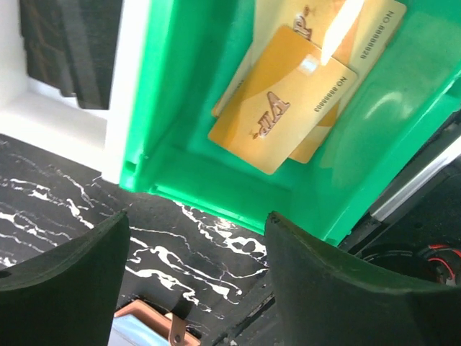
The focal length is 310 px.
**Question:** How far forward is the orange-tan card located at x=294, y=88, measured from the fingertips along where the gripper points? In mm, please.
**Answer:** 78 mm

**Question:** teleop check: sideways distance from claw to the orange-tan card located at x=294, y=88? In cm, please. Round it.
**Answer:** Right: 6 cm

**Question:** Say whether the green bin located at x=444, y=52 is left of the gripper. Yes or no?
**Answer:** No

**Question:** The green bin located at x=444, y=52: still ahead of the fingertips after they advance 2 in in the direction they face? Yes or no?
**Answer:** No

